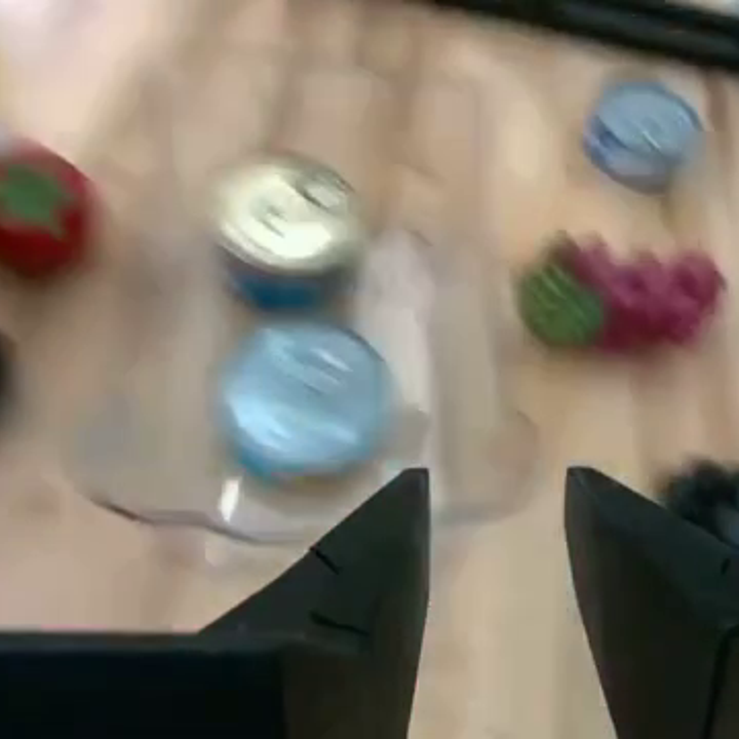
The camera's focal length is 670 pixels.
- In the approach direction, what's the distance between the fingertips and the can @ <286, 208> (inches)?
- 11.1 inches
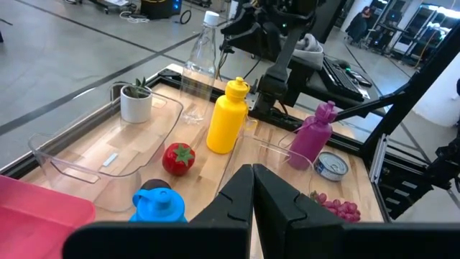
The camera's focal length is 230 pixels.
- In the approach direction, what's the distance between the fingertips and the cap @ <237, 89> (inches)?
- 16.0 inches
